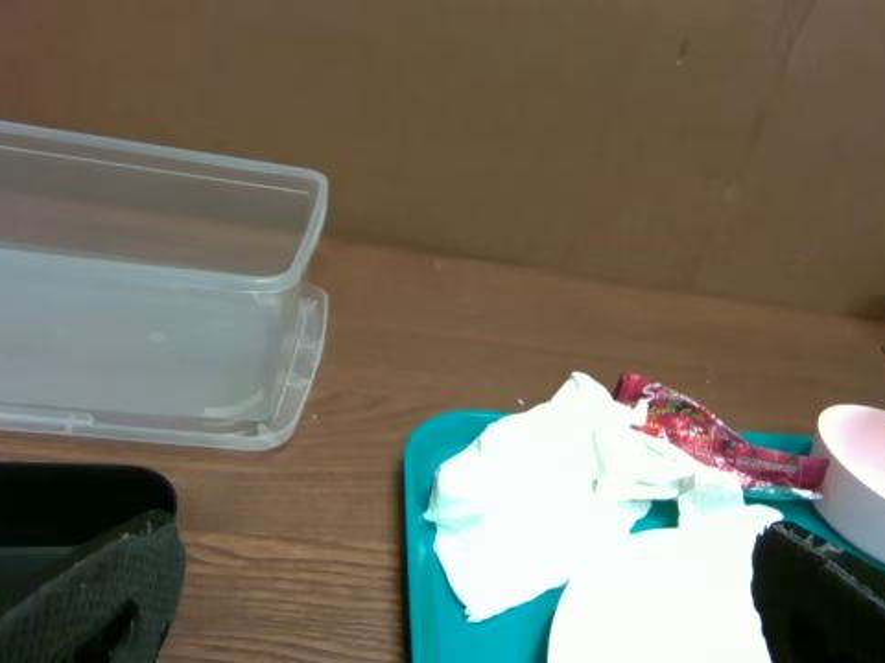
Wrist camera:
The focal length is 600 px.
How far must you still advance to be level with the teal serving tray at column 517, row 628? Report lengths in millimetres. Approximately 112 mm
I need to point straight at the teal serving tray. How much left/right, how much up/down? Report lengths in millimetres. Right by 20 mm; down by 165 mm
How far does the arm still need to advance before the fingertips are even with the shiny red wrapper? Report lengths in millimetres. Approximately 240 mm
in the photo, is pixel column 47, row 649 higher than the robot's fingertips No
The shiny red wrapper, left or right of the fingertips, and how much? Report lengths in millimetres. Right by 132 mm
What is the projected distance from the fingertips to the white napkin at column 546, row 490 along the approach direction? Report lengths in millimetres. Approximately 181 mm
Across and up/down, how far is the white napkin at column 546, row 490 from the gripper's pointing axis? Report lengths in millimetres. Right by 40 mm; down by 145 mm
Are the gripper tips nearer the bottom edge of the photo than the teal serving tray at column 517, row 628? No
